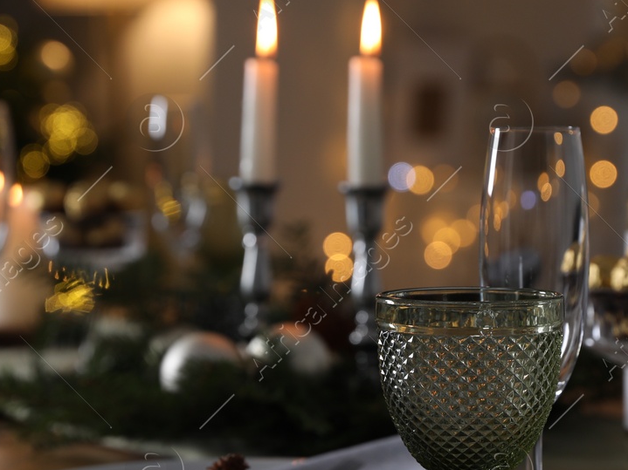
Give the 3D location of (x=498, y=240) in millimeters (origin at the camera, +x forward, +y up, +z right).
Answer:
(710, -3, 97)

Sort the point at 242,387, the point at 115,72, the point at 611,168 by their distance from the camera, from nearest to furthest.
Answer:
the point at 242,387 → the point at 611,168 → the point at 115,72

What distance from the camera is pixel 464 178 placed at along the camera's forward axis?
13.5 feet

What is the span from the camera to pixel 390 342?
615 millimetres

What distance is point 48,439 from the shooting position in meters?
1.01

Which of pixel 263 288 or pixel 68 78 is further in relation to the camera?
pixel 68 78

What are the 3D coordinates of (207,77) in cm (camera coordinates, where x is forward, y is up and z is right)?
(425, 49, -33)

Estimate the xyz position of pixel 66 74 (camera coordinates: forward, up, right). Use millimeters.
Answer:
(4803, 565, -871)

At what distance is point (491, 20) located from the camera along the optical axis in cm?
419

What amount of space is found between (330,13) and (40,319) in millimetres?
2673

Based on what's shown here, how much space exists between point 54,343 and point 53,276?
0.07 metres

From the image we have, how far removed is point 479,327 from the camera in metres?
0.59

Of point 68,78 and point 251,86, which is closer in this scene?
point 251,86

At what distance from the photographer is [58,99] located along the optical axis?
14.2 ft

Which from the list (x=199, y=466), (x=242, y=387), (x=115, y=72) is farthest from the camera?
(x=115, y=72)

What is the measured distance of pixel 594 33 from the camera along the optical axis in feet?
12.8

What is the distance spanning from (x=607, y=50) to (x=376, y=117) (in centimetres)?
271

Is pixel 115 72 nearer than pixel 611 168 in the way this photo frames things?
No

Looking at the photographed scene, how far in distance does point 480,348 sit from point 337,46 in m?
3.55

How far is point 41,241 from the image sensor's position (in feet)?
5.22

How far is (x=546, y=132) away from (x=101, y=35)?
4223 millimetres

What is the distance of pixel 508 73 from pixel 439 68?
212 millimetres

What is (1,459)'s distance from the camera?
3.31 feet
